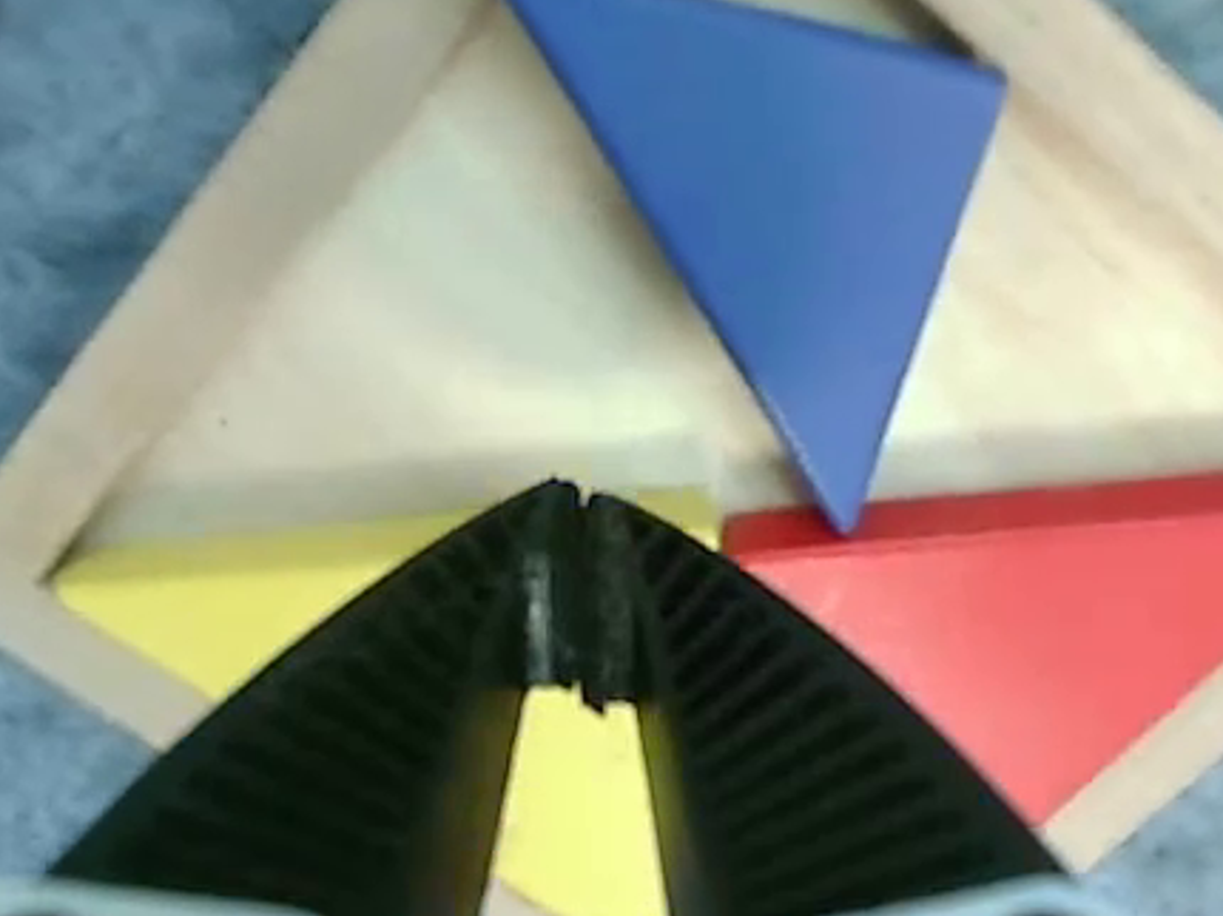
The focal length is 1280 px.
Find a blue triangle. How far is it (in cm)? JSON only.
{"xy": [797, 155], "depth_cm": 11.7}
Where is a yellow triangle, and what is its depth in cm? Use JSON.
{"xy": [211, 607], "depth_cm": 13.2}
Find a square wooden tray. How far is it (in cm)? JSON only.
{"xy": [413, 302], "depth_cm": 13.0}
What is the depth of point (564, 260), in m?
0.129
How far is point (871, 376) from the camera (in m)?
0.124
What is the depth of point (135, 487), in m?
0.135
